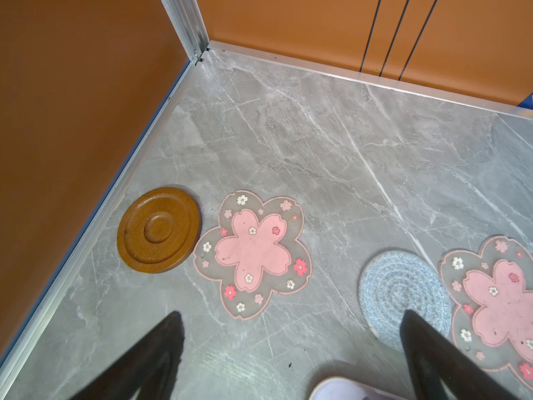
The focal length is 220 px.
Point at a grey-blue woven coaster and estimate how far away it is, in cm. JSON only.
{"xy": [395, 291], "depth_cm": 26.9}
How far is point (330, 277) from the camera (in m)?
0.282
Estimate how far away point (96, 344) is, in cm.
26.4
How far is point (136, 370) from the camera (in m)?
0.067
